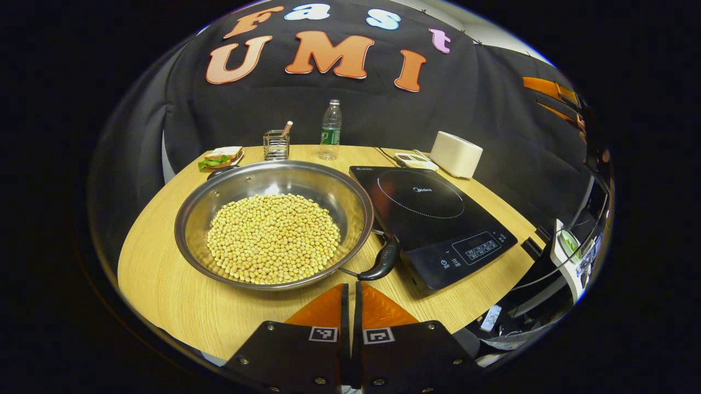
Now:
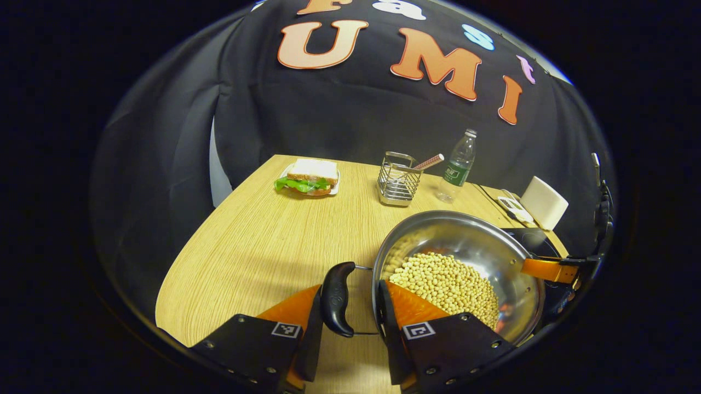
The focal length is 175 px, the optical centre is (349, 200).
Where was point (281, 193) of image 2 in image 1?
[202, 171]
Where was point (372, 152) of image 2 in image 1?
hidden
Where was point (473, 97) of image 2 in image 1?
[363, 75]
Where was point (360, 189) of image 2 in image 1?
[255, 161]
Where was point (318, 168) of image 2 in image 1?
[226, 150]
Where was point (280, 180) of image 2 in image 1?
[201, 162]
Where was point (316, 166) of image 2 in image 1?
[226, 149]
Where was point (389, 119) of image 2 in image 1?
[288, 108]
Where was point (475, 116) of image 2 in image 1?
[370, 91]
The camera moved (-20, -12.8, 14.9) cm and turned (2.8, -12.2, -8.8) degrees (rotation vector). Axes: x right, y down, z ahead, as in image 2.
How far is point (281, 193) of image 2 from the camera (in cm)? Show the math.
In image 1: (202, 171)
Lens distortion: too large to triangulate
Depth ≈ 34.5 cm
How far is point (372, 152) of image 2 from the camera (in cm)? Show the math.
In image 1: hidden, so can't triangulate
Depth ≈ 65.1 cm
